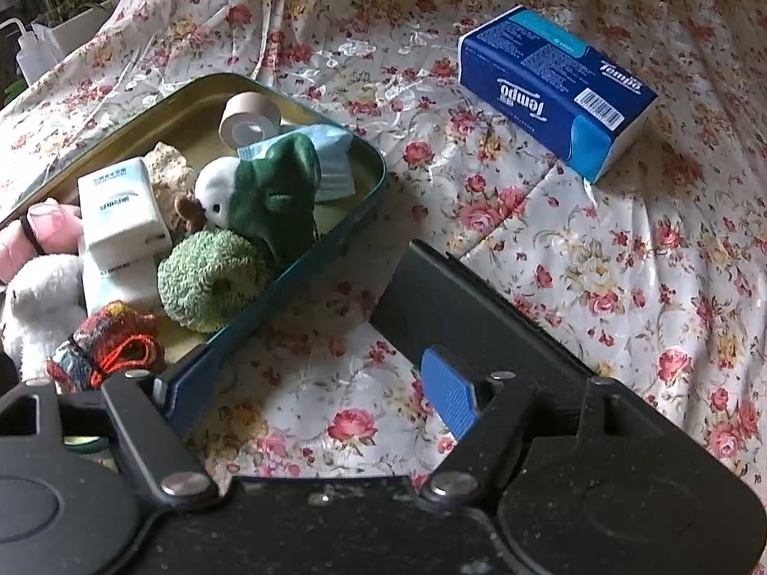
The plush green toy located at (261, 198) has a width of 0.062 m.
Along the camera's viewing axis, the tape roll located at (251, 118) is 0.342 m out.
Depth-wise, of the blue box located at (564, 92) and the curly green scrunchie located at (213, 272), the nearer is the curly green scrunchie.
Taking depth into account, the tape roll located at (251, 118) and the blue box located at (564, 92) are 0.242 m apart.
Measured across, the curly green scrunchie located at (213, 272) comes to 0.063 m.
Measured from the camera, the plush green toy located at (261, 198) is 0.265 m away.
The distance of the small white box located at (125, 228) from the curly green scrunchie located at (213, 272) is about 0.067 m.
